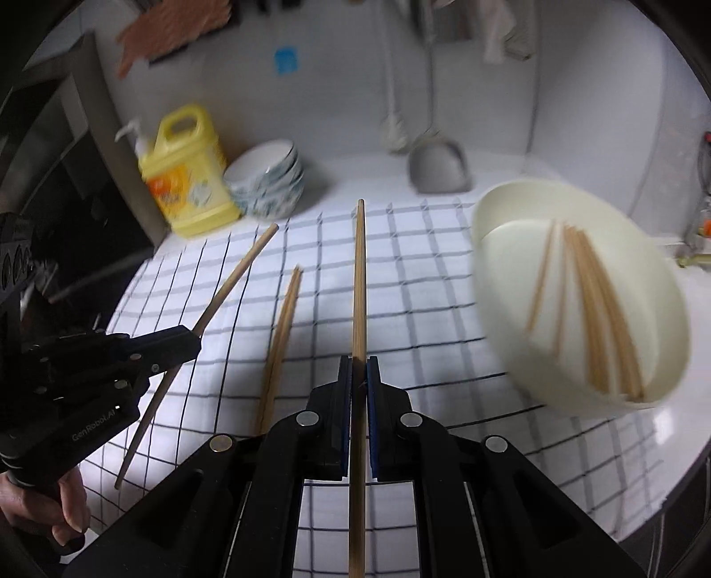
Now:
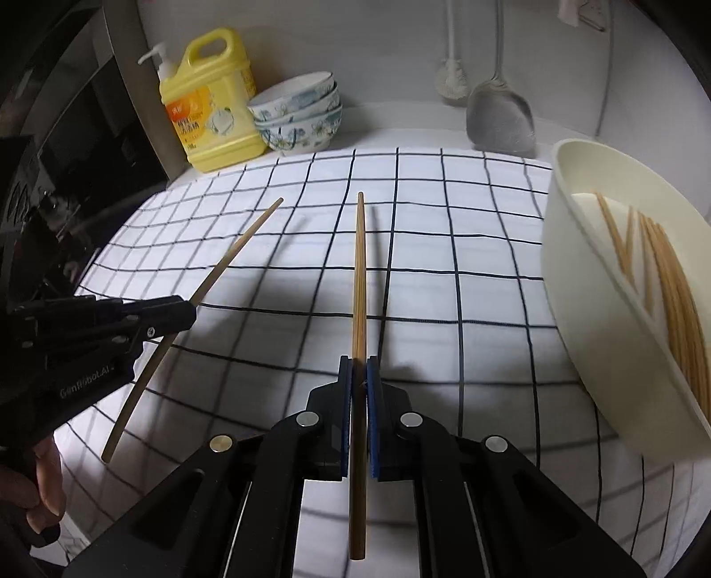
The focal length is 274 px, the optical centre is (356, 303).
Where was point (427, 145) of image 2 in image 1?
[378, 200]
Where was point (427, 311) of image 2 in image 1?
[392, 342]
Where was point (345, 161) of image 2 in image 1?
[313, 226]
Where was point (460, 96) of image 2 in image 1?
[401, 147]
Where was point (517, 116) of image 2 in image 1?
[450, 162]
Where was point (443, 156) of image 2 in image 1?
[392, 212]
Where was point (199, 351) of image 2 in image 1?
[236, 395]
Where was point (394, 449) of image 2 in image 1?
on the gripper
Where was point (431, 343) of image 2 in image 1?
[397, 363]
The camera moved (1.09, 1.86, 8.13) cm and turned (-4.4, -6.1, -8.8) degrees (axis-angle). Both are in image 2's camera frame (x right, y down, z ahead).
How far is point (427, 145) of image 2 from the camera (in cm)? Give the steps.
Same point in image 1: (378, 200)
Lens distortion: too large to triangulate
Estimated depth ≈ 30.8 cm
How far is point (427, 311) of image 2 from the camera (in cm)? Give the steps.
Same point in image 1: (392, 342)
Lens distortion: small
With the camera's turn undone = (392, 342) rotated by (4.4, 6.1, 8.8) degrees = (417, 329)
Parallax in y = 329 − 311 = 18 px
Pixels from centre = 329 − 303 = 26 px
Depth = (focal length × move down − pixels from centre × move ahead) ÷ parallax = (274 × 1.86 − 26 × 8.13) ÷ 18 = (509.64 − 211.38) ÷ 18 = 298.26 ÷ 18 = 16.6 cm
